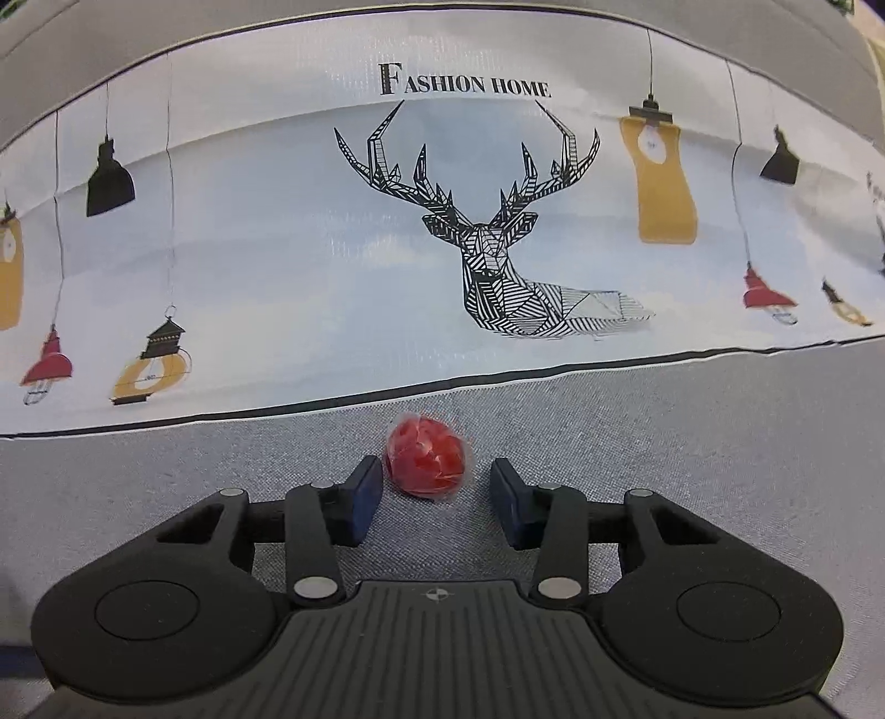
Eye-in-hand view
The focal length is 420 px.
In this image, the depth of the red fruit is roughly 0.14 m.
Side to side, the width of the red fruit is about 0.03 m.
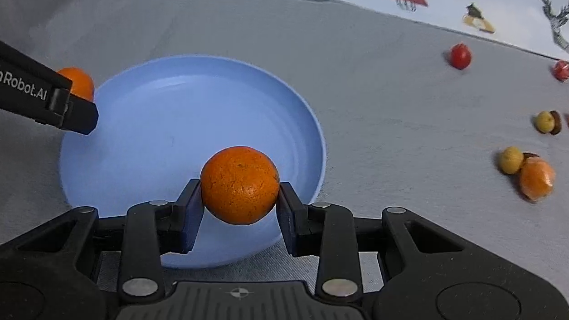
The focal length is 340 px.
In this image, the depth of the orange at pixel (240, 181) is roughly 0.13 m.
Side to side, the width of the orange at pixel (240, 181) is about 0.03 m.
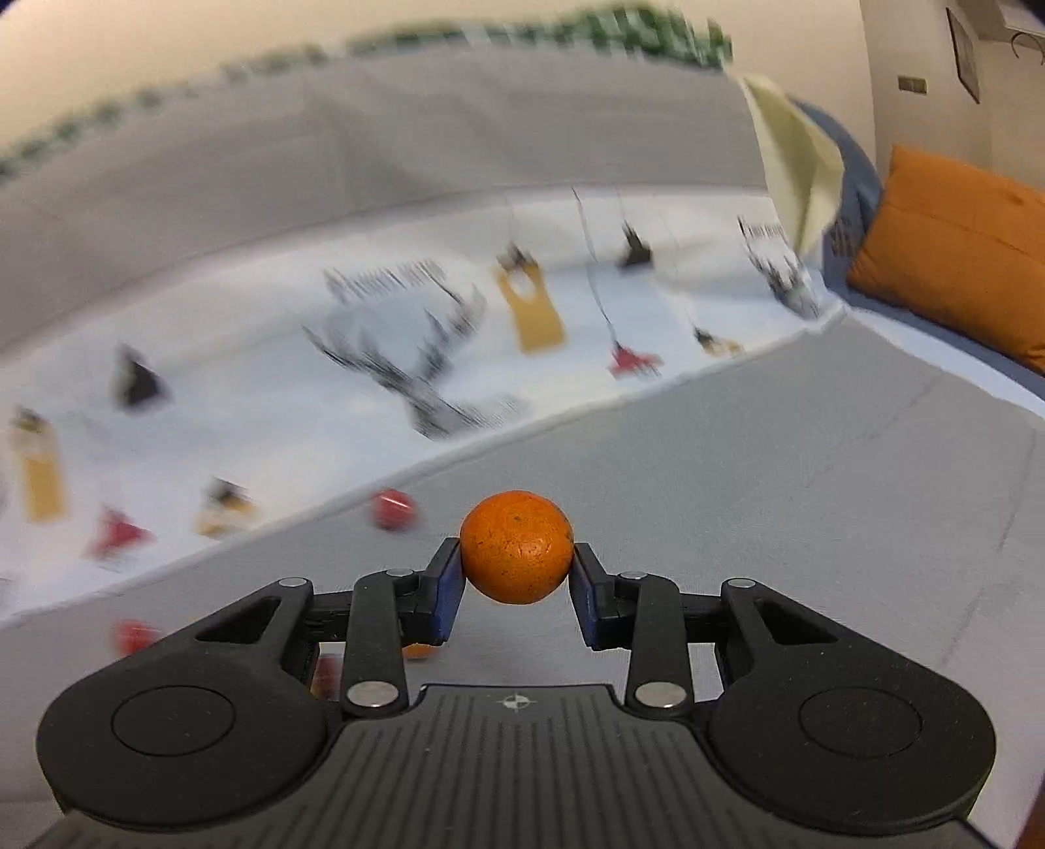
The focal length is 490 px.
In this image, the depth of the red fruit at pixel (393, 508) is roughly 0.36 m.
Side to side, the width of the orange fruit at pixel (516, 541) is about 0.03 m.
